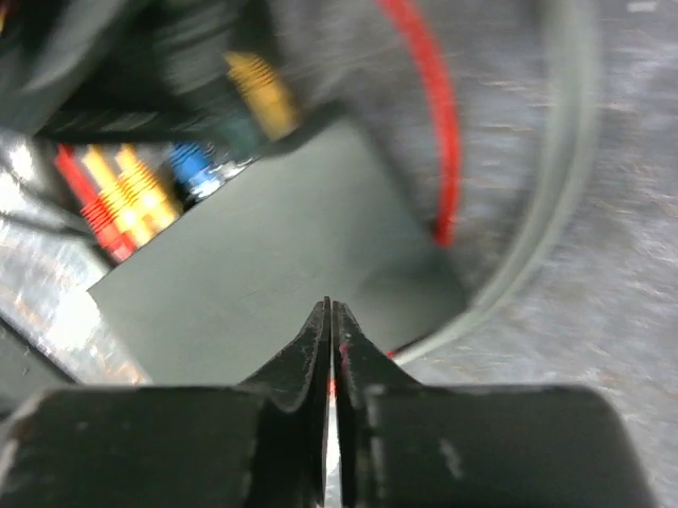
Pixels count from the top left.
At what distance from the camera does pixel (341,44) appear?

Around 174mm

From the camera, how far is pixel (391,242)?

Around 167mm

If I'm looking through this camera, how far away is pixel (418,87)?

Around 173mm

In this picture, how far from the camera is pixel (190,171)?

Around 186mm

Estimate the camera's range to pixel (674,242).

Around 174mm

